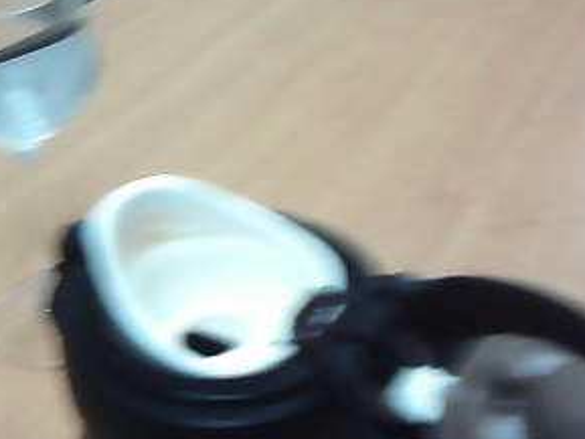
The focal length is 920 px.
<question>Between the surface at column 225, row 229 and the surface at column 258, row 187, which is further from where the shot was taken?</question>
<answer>surface at column 258, row 187</answer>
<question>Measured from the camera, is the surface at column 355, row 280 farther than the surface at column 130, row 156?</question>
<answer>no</answer>
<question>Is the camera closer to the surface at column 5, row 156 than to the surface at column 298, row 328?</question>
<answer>no</answer>
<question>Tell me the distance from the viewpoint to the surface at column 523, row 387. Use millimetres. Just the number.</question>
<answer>140</answer>
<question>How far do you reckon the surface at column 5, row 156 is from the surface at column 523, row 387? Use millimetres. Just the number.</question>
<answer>506</answer>
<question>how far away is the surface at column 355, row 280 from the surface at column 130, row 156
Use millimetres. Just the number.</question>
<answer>450</answer>
